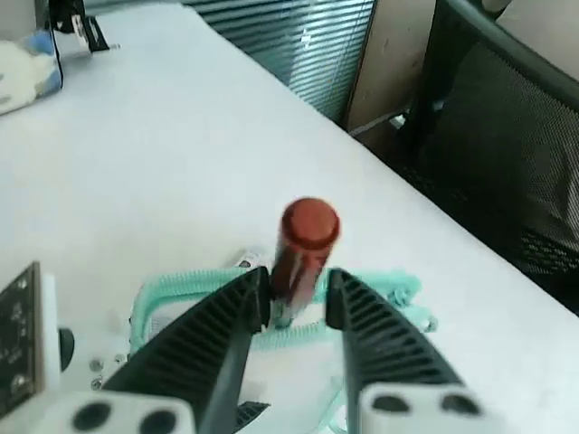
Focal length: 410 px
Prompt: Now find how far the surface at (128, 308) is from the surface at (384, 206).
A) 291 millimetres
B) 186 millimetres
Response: A

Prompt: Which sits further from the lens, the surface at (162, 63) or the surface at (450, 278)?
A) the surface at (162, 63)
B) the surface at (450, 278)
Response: A

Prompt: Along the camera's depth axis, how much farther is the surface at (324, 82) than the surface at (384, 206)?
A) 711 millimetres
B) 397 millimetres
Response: A

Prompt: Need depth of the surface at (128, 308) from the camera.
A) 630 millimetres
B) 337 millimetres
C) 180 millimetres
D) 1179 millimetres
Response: B

